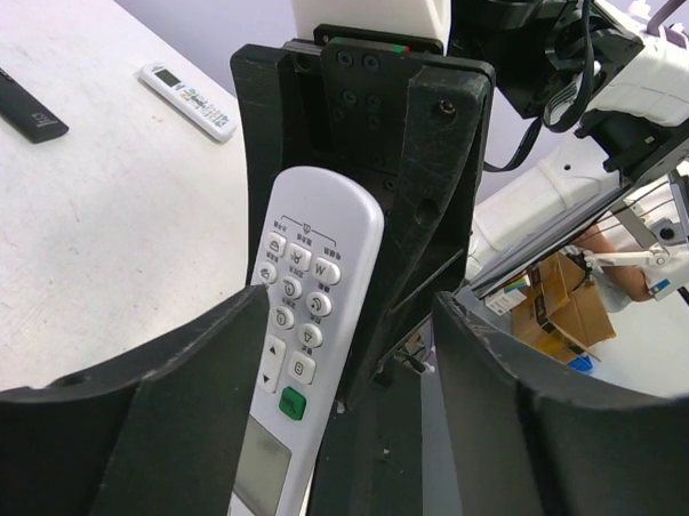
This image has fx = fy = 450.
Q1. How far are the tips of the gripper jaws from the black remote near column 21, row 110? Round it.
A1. 43 cm

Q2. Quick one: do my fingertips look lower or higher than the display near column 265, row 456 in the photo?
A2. higher

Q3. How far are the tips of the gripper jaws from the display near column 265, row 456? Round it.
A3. 8 cm

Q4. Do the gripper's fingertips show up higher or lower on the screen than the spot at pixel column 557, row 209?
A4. lower

